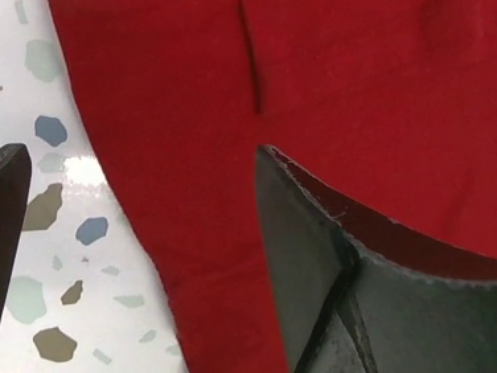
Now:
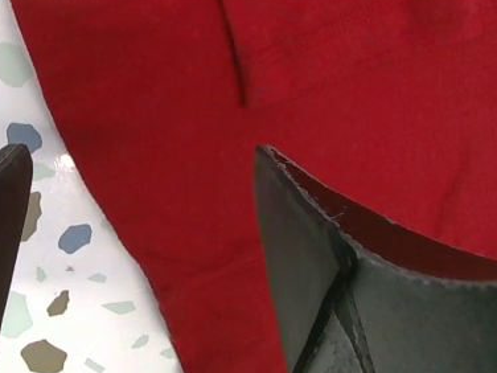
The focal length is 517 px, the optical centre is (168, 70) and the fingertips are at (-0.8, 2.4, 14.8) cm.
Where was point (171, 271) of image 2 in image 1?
[182, 267]
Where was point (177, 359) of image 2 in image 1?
[182, 356]
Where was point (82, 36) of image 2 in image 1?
[111, 38]
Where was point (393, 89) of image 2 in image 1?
[402, 105]
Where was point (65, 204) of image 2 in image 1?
[85, 196]
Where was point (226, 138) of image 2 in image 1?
[241, 142]
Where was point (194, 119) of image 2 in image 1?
[212, 123]
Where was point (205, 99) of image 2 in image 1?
[223, 104]
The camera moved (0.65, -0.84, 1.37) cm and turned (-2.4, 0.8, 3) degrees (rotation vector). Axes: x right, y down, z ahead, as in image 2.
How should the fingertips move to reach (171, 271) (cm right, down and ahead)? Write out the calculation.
Same point in image 1: (182, 267)
Lens distortion: small
With the camera's turn undone = (182, 267) rotated by (2.4, -0.8, -3) degrees = (184, 242)
Parallax in y = 242 - 271 = -29 px
Pixels from centre = 242 - 70 = 172 px
Depth = (focal length * move down - pixels from centre * move ahead) / parallax = (517 * (-0.84) - 172 * 1.37) / (-29) = (-434.28 - 235.64) / (-29) = -669.92 / (-29) = 23.1 cm
Right of the camera = (x - centre x) * depth / focal length = (171 - 168) * 23.1 / 517 = 0.1 cm
Down from the camera = (y - centre y) * depth / focal length = (271 - 70) * 23.1 / 517 = 9.0 cm
From the fingertips = (right, down, depth) - fingertips = (0.1, 9.0, 23.1) - (-0.8, 2.4, 14.8) = (0.9, 6.6, 8.3) cm
Between the fingers? no
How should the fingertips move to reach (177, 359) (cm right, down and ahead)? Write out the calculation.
Same point in image 1: (182, 356)
Lens distortion: small
With the camera's turn undone = (182, 356) rotated by (2.4, -0.8, -3) degrees = (189, 327)
Parallax in y = 327 - 359 = -32 px
Pixels from centre = 327 - 70 = 257 px
Depth = (focal length * move down - pixels from centre * move ahead) / parallax = (517 * (-0.84) - 257 * 1.37) / (-32) = (-434.28 - 352.09) / (-32) = -786.37 / (-32) = 24.6 cm
Right of the camera ≈ 0.4 cm
Down from the camera ≈ 13.9 cm
From the fingertips = (right, down, depth) - fingertips = (0.4, 13.9, 24.6) - (-0.8, 2.4, 14.8) = (1.2, 11.5, 9.8) cm
Between the fingers? no
